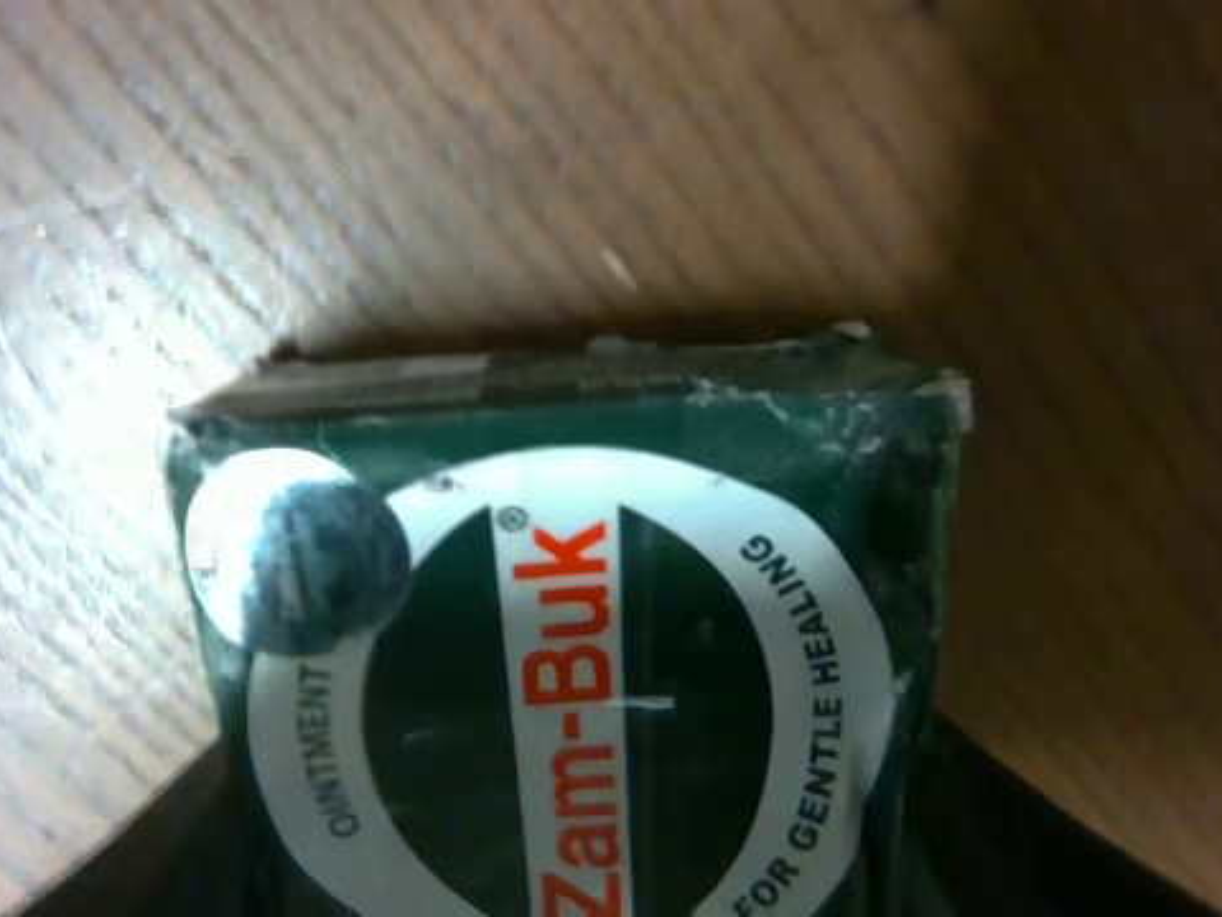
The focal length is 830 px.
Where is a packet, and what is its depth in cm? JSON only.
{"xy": [581, 722], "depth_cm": 6.8}
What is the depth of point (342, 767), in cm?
6.9
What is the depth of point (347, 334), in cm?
8.3
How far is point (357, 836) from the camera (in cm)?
7.1
